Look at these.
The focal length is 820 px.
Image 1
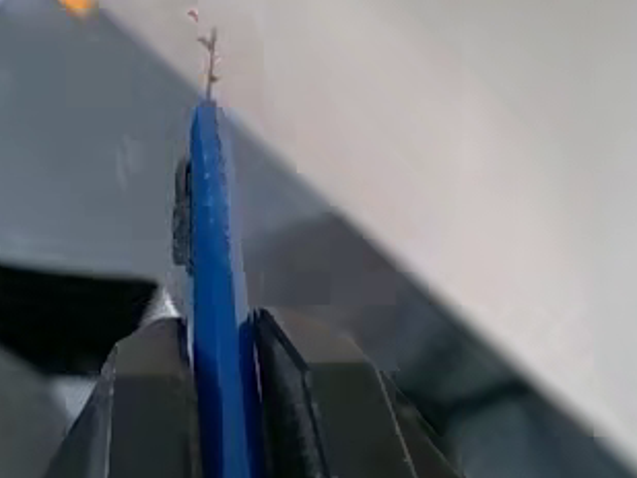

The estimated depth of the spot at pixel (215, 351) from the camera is 8 cm.
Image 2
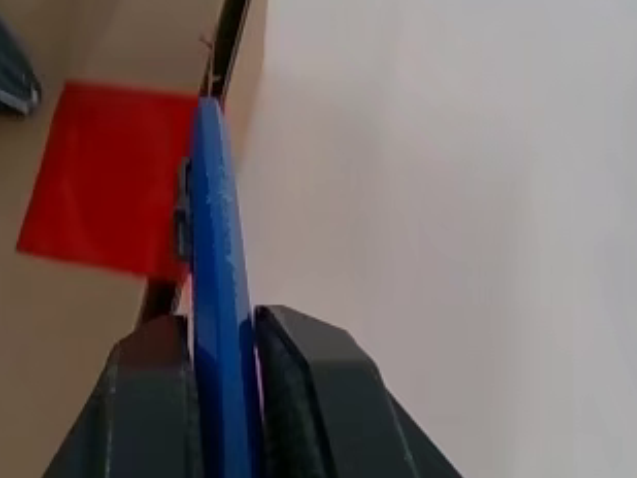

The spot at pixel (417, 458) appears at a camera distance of 7 cm.
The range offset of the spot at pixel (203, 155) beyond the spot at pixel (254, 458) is 5 cm.
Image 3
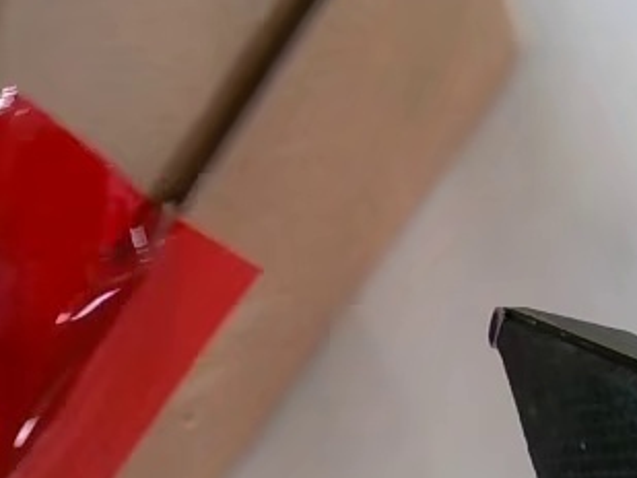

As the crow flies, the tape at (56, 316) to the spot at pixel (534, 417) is 6 cm.
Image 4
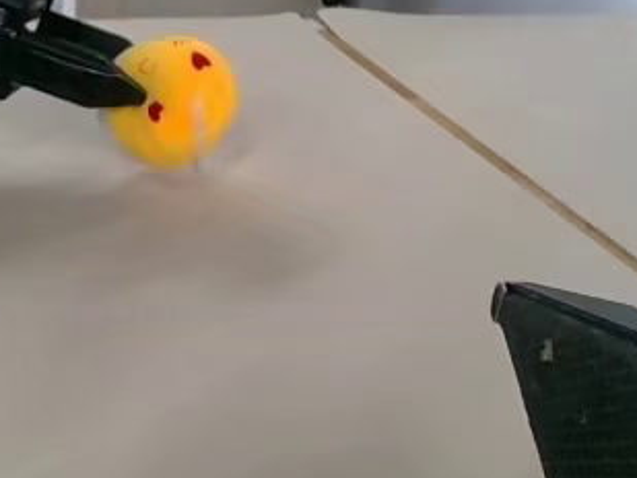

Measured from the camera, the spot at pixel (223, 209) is 42 cm away.
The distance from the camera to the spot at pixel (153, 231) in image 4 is 40 cm.
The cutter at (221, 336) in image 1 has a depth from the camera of 8 cm.
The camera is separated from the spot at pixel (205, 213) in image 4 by 42 cm.
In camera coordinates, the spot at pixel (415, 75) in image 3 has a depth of 12 cm.
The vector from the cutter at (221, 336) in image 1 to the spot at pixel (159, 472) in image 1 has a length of 2 cm.
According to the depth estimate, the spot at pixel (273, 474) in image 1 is 7 cm from the camera.
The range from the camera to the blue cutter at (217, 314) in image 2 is 9 cm.
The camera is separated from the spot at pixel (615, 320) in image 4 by 8 cm.
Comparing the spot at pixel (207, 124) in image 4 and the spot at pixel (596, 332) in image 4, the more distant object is the spot at pixel (207, 124) in image 4.
